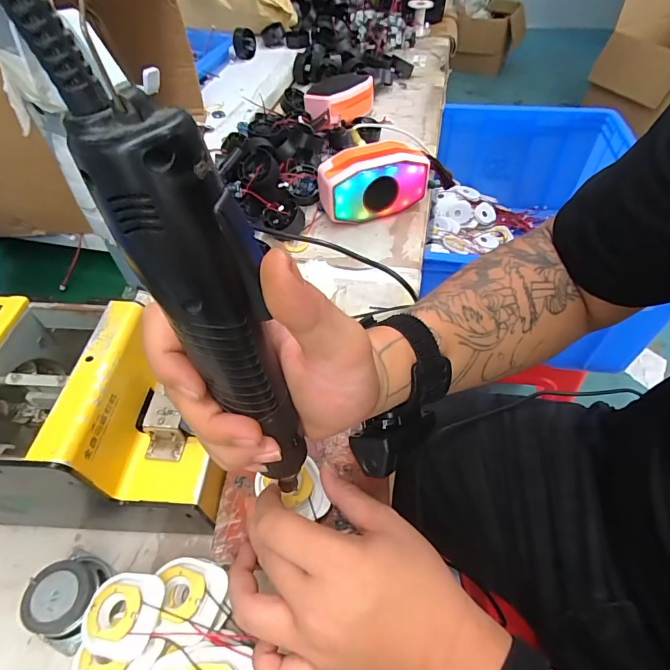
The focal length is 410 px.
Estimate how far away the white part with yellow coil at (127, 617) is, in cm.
28.4
